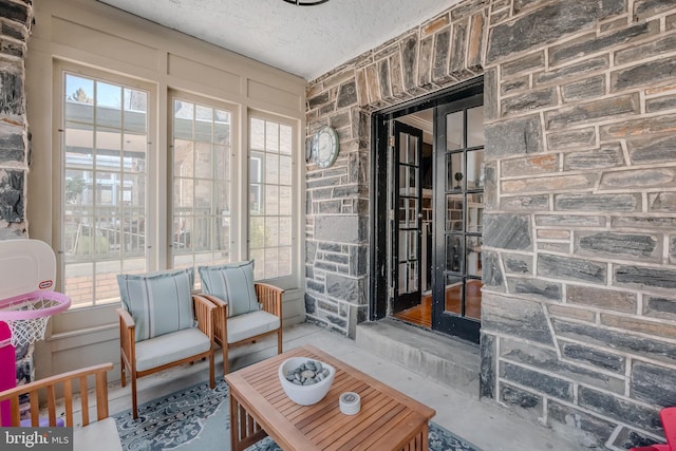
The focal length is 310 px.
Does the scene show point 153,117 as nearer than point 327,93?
Yes

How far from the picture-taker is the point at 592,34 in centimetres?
173

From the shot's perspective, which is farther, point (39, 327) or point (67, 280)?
point (67, 280)

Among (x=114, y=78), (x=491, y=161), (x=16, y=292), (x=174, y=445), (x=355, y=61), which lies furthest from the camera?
(x=355, y=61)

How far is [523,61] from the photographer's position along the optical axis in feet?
6.51

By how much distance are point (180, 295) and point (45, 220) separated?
1.06m

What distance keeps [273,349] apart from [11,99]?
2680 millimetres

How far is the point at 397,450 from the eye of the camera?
4.11ft

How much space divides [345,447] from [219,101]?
3.12m

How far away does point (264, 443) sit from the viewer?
1.80 meters

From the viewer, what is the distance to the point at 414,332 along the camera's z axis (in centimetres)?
297

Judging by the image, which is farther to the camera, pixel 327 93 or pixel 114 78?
pixel 327 93

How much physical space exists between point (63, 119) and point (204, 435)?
2.47 m

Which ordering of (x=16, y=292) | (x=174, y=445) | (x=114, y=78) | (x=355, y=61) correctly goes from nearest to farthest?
(x=16, y=292) → (x=174, y=445) → (x=114, y=78) → (x=355, y=61)

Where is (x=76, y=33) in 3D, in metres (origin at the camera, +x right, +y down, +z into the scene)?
(-1.97, -1.45, 2.35)

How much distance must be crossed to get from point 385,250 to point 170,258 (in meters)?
2.11

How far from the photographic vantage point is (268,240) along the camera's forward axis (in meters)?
3.57

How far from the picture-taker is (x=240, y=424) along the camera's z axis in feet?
5.76

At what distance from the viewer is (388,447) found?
124 cm

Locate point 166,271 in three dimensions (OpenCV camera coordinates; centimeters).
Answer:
(-144, 39, 261)

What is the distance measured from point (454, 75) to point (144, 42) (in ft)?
8.47

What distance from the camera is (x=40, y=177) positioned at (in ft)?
7.30

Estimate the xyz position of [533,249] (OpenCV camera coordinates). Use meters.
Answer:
(1.23, 0.15, 1.95)
